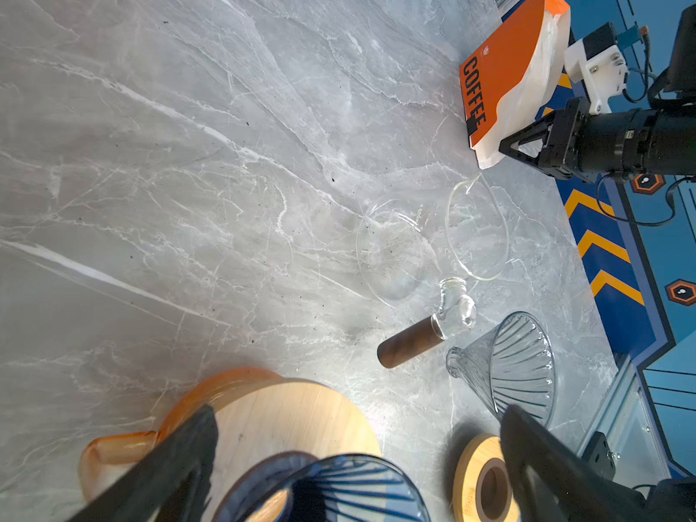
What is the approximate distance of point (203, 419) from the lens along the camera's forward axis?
8.8 cm

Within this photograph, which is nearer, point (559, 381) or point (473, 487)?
point (473, 487)

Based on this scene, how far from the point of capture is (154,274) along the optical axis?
0.697 feet

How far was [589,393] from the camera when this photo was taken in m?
0.483

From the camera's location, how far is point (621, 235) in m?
0.537

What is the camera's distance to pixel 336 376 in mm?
267

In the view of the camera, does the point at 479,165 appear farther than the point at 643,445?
No

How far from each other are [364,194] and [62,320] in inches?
9.83

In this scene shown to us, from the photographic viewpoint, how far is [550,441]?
0.074 m

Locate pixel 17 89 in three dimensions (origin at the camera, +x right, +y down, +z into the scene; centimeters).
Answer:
(-20.8, -10.1, 19.2)

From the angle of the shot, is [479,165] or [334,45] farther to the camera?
[479,165]

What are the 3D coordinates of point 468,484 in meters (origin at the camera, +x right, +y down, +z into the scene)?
(0.123, 0.211, 0.294)

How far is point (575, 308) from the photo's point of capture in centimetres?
50.3

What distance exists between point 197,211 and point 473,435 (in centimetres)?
36.5

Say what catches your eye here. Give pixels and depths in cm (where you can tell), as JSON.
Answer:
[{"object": "orange COFFEE sleeve", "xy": [510, 76], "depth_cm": 35.6}, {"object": "blue dripper", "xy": [338, 488]}, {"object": "clear dripper", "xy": [514, 366]}]

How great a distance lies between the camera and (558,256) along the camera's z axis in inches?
19.64

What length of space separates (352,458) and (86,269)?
0.201 metres

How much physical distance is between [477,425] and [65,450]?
1.209 feet
